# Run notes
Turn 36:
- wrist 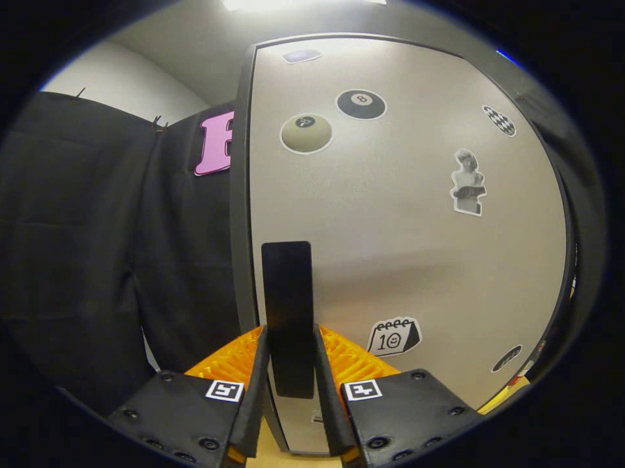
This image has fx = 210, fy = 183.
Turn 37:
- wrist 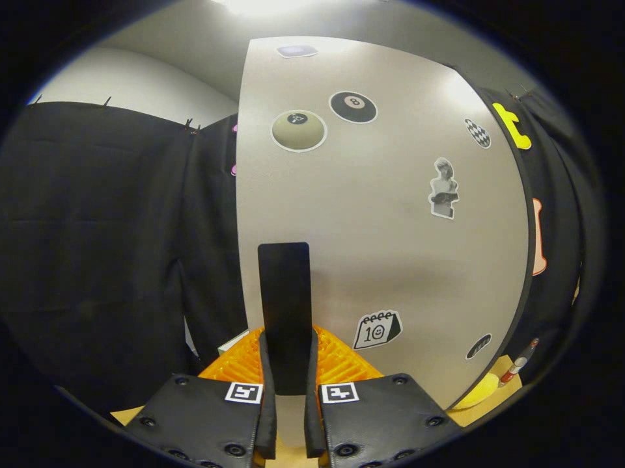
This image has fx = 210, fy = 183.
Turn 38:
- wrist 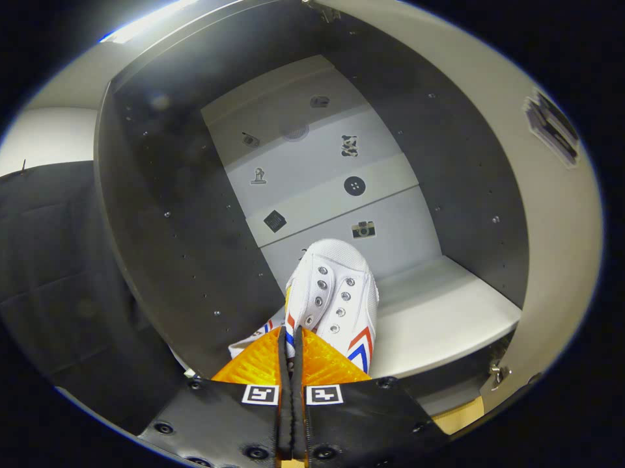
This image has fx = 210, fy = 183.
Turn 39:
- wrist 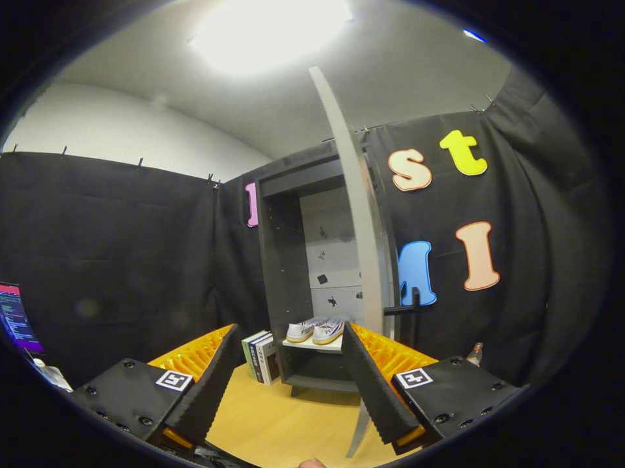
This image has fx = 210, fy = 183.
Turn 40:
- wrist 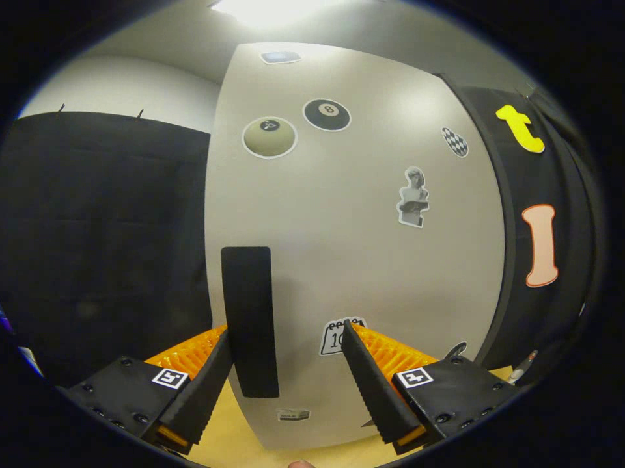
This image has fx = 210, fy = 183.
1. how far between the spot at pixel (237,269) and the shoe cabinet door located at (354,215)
10.9 cm
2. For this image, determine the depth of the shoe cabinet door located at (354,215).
18.1 cm
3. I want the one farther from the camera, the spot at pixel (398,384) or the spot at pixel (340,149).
the spot at pixel (340,149)
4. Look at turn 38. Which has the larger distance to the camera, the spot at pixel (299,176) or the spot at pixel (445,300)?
the spot at pixel (299,176)
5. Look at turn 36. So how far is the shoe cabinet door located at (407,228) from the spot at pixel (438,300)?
6.6 cm
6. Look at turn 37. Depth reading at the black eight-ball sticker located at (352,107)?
15.4 cm
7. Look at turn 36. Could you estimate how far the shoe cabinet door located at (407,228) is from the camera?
13.8 cm
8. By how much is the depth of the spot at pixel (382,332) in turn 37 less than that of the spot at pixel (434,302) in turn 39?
60.7 cm
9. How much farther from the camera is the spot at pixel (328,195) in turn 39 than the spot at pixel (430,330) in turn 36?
72.9 cm
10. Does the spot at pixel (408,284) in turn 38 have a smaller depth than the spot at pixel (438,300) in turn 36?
no
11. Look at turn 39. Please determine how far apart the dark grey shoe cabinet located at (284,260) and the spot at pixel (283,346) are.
33.1 cm
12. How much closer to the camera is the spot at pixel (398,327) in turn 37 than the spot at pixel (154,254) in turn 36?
55.2 cm
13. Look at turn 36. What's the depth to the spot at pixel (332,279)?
14.4 cm
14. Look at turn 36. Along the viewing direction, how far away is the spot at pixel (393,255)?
13.9 cm
